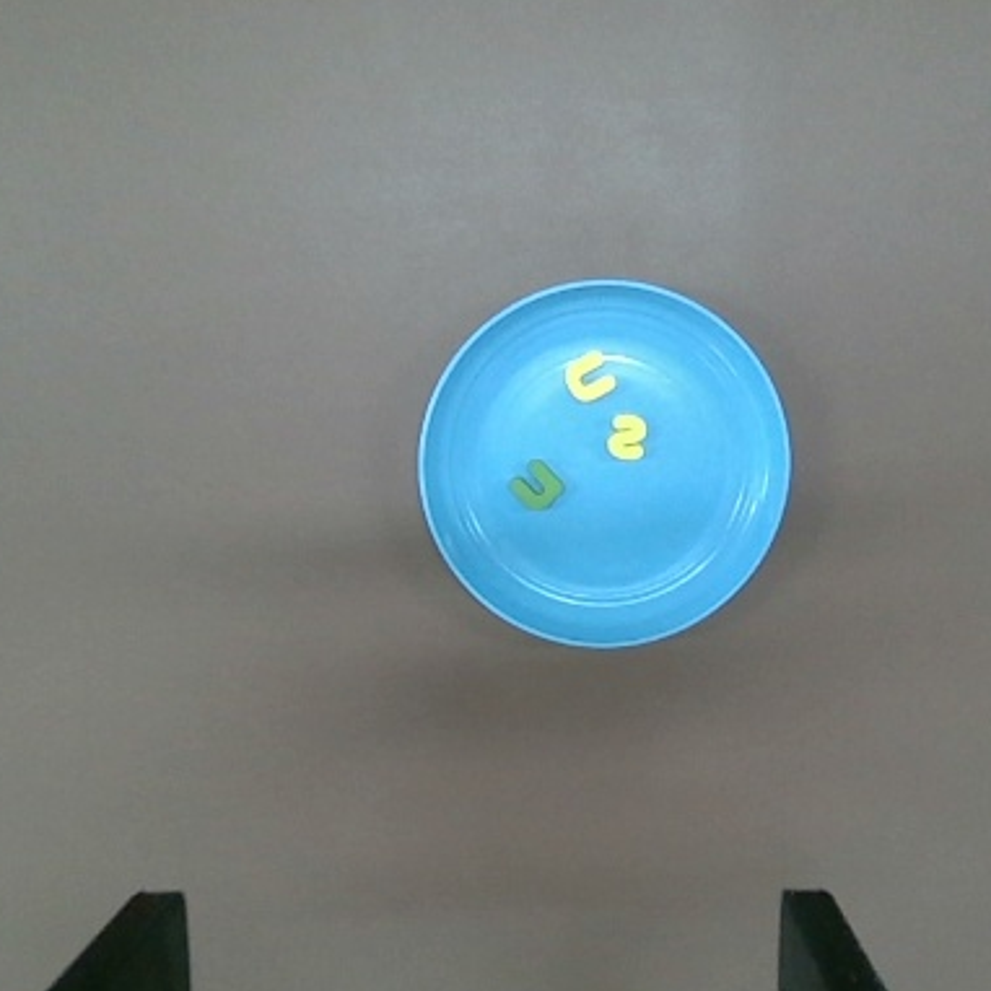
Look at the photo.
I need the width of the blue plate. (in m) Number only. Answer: 0.195
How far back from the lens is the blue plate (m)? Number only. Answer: 0.547
